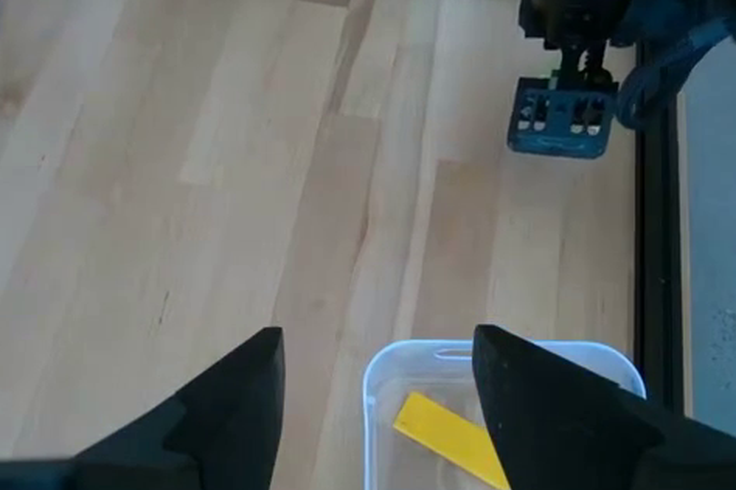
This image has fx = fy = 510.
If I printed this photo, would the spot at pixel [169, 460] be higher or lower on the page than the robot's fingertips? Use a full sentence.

The spot at pixel [169, 460] is lower in the photo.

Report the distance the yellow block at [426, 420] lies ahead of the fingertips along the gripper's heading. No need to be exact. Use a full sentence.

The forward distance from the fingertips along the gripper's axis to the yellow block at [426, 420] is 16 cm.

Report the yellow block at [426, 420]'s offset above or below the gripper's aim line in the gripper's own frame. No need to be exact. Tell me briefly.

It's 14 cm down in the gripper's frame.

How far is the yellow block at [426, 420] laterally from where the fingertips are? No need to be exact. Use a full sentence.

Relative to the jaws, the side-to-side position of the yellow block at [426, 420] is 5 cm right.

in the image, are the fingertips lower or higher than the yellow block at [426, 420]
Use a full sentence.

In the image, the fingertips appear higher than the yellow block at [426, 420].

